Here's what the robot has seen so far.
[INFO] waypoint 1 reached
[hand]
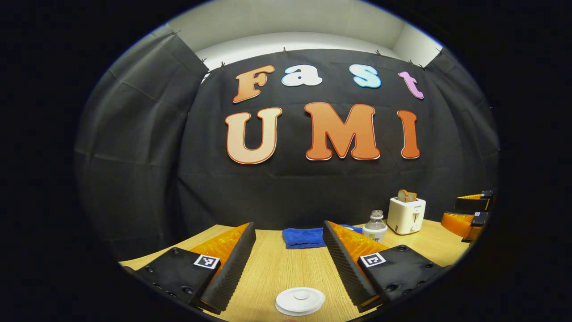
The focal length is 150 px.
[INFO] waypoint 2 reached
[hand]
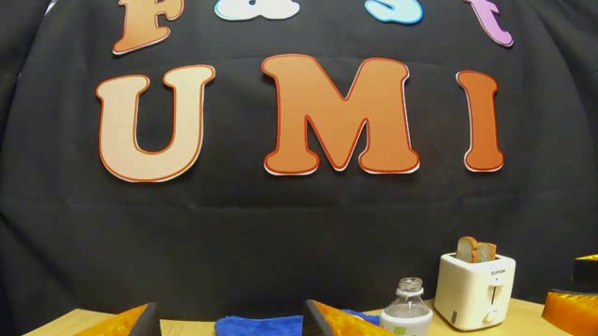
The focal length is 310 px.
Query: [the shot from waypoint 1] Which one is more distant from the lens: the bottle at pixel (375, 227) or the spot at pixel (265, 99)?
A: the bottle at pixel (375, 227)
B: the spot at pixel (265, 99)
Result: B
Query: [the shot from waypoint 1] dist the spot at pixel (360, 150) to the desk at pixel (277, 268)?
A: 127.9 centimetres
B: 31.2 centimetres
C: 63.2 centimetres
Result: C
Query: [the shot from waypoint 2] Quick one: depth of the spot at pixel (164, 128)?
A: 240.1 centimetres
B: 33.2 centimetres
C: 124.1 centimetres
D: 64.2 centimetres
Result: D
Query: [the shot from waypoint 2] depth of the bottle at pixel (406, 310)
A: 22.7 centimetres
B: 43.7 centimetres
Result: B
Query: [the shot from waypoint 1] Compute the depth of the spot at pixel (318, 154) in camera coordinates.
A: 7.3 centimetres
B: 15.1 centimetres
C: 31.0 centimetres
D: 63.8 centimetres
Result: D
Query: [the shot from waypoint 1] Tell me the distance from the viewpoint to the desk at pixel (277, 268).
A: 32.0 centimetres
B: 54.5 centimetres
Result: A
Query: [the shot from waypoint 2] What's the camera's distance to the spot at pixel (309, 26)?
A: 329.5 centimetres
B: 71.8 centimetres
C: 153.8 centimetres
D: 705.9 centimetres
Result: B
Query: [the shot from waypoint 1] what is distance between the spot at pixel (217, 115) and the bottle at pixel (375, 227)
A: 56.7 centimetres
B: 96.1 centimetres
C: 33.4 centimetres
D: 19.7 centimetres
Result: B
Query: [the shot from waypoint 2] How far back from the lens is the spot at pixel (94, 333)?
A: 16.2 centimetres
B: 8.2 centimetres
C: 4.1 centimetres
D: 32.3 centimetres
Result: B
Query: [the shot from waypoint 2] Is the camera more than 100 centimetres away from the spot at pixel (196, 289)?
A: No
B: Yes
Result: A
